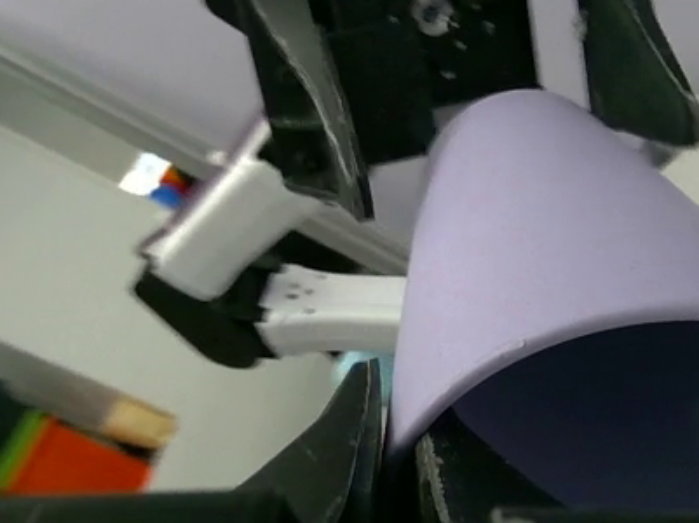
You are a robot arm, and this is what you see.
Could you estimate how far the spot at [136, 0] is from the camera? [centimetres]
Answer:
70
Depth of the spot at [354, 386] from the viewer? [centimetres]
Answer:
13
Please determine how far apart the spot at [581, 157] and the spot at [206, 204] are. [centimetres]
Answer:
40
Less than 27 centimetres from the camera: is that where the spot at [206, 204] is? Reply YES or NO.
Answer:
NO
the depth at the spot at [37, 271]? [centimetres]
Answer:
228
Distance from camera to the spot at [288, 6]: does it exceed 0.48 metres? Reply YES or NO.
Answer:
NO
